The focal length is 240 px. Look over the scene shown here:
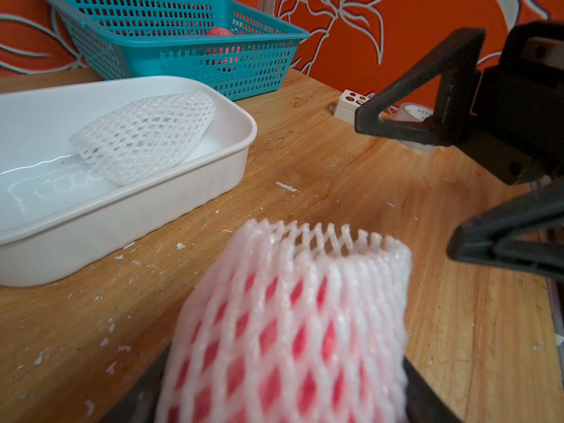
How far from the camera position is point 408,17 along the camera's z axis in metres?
0.500

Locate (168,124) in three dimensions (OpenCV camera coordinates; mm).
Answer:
(-115, -83, 239)

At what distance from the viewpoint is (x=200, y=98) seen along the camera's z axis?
0.912 feet

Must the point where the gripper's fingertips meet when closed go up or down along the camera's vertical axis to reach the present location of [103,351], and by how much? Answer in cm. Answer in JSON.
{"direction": "down", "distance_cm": 3.5}

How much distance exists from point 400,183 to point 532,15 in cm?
38.5

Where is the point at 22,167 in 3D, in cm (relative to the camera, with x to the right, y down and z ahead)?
(-24.5, -3.9, 22.3)

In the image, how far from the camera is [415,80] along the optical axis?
0.148 metres

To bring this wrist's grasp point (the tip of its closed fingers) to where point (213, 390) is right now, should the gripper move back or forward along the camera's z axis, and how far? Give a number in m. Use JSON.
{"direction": "back", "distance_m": 0.042}

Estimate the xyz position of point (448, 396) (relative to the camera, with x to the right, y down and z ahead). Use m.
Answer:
(0.120, 0.124, 0.173)

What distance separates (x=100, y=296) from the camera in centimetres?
17.3

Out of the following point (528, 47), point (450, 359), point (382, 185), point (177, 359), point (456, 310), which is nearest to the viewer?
point (177, 359)

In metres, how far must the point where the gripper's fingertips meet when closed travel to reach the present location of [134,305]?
0.132

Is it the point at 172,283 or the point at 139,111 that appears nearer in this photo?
the point at 172,283

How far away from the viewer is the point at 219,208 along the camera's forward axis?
25.0cm

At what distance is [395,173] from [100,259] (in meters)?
0.378

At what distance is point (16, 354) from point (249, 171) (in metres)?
0.235

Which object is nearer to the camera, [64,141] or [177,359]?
[177,359]

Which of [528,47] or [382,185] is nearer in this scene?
[528,47]

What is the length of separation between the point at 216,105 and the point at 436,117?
23.2 cm

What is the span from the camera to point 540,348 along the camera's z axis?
0.696 ft

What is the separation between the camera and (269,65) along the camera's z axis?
418 mm

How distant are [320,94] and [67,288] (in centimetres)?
52.4

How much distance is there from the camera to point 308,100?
49.5cm

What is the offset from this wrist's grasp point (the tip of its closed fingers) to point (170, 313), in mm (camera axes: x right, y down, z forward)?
(-81, 21, 78)

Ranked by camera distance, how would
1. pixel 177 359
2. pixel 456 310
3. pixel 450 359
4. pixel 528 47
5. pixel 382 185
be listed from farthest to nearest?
pixel 382 185, pixel 456 310, pixel 450 359, pixel 528 47, pixel 177 359

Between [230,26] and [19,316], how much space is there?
0.607m

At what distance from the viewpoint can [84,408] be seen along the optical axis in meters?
0.135
